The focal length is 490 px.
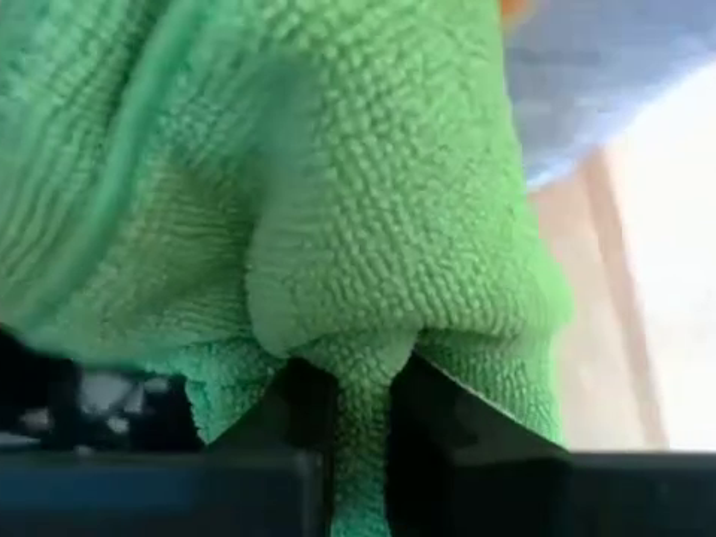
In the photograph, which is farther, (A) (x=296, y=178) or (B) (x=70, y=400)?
(B) (x=70, y=400)

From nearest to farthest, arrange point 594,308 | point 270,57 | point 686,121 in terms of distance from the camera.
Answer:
point 270,57, point 594,308, point 686,121

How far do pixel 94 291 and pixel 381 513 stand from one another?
0.067m

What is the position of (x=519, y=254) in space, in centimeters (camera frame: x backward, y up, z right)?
(-8.9, 0.3, 2.8)

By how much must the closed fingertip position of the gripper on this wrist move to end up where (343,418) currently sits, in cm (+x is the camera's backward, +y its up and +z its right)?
(2.9, -0.6, -0.2)

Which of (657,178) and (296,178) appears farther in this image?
(657,178)

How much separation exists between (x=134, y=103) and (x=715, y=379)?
0.610 feet

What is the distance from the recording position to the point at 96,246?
86 mm

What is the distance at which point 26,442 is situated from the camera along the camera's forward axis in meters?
0.100

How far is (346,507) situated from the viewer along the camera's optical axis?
0.281ft

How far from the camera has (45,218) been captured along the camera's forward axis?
0.082m

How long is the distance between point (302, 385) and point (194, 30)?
0.194 feet

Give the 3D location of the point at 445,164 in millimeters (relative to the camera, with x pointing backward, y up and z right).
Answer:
(-81, 17, 14)

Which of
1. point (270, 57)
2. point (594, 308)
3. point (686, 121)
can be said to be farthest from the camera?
point (686, 121)

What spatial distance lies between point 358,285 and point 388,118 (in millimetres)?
27

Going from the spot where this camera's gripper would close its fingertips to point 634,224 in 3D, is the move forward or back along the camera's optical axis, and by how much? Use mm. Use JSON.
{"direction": "forward", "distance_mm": 63}

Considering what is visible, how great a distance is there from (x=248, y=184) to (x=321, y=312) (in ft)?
0.086

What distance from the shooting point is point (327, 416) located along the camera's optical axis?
6.6 centimetres

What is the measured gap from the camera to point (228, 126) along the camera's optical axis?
0.081 meters

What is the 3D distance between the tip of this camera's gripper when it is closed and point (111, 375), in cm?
6.0

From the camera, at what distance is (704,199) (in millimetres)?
187

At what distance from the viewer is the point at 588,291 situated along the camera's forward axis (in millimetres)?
159

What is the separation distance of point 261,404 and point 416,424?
0.072 ft

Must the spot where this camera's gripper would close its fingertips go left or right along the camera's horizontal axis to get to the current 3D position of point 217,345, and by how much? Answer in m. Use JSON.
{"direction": "left", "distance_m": 0.029}

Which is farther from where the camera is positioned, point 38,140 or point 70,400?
point 70,400

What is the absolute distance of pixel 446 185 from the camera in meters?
0.082

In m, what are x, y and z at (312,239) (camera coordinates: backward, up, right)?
(-0.081, 0.005, -0.008)
